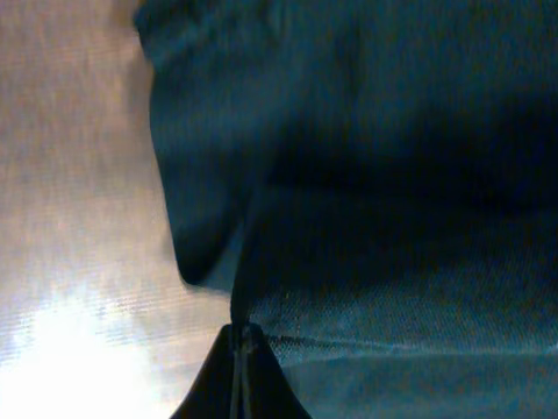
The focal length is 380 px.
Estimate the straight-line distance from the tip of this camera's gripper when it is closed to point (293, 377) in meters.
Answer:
0.092

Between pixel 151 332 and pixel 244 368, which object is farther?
pixel 151 332

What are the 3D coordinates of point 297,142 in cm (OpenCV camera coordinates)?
(0.7, -2.6, 14.7)

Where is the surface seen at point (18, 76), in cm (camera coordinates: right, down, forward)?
(-9.3, -4.8, 12.6)

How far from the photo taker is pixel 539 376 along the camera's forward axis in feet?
0.631

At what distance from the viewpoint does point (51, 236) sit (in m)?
0.143

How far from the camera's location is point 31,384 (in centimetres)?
16.1

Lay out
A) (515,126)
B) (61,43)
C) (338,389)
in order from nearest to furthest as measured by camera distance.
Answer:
(61,43) → (515,126) → (338,389)

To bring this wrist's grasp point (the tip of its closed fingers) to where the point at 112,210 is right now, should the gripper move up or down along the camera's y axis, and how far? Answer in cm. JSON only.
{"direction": "up", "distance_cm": 3.4}

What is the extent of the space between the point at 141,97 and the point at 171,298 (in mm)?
83

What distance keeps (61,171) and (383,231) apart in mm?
125

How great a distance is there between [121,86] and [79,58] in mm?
17

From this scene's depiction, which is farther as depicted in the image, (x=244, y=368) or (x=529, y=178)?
(x=529, y=178)

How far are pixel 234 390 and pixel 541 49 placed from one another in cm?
16.1

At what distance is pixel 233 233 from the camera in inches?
6.00

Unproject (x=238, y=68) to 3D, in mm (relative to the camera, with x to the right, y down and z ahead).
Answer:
(-15, -50, 134)

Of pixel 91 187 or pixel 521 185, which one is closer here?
pixel 91 187

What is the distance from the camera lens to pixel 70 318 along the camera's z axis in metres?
0.154

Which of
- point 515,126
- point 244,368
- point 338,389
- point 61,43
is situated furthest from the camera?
point 338,389

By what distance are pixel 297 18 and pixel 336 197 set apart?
67mm

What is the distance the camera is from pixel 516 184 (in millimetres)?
162

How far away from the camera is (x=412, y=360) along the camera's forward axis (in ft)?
0.590

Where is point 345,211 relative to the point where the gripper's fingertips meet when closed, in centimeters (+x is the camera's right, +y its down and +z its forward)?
(3.5, -3.3, 5.4)

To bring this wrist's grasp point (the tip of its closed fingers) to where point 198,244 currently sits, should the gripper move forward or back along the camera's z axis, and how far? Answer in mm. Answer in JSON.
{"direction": "forward", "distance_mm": 57}

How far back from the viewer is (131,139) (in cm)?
13.7

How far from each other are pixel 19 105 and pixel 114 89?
36 millimetres

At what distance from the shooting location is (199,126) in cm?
13.8
